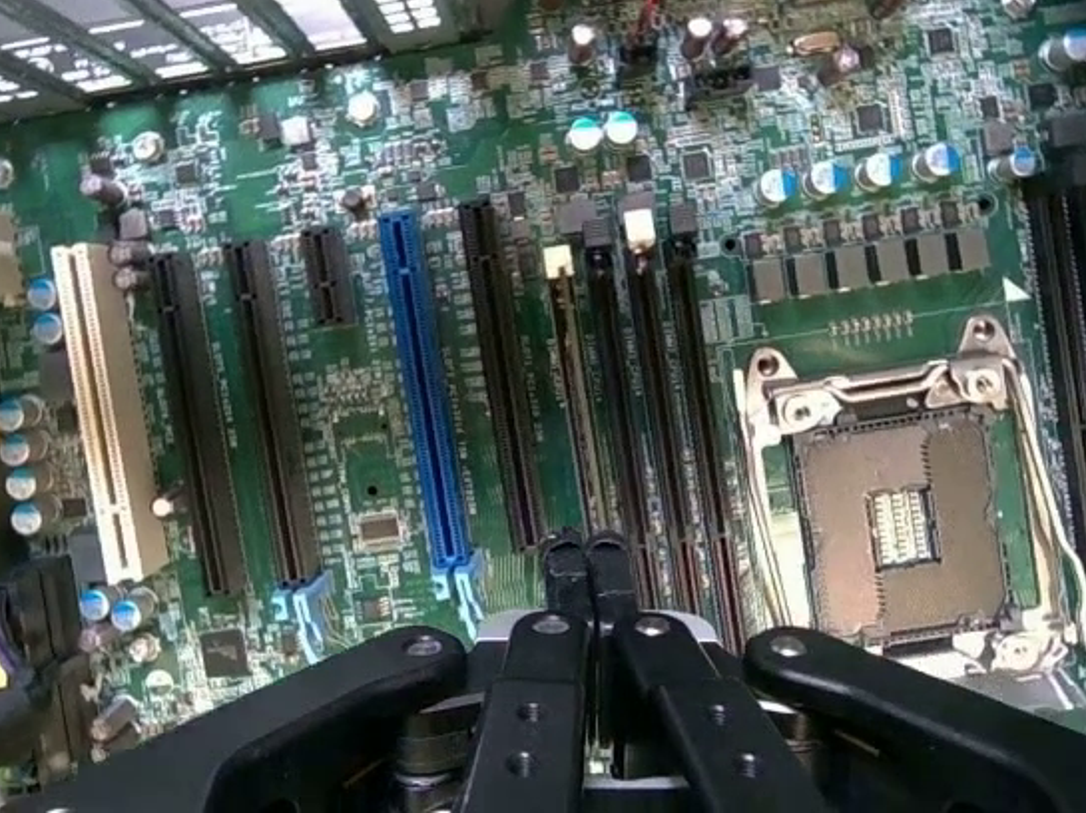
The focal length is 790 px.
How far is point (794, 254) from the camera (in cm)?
20.2
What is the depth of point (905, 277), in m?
0.196
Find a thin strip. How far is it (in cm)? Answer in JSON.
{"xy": [568, 405], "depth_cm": 20.3}
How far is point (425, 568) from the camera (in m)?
0.208
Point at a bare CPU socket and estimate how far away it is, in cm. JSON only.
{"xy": [893, 525], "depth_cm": 20.3}
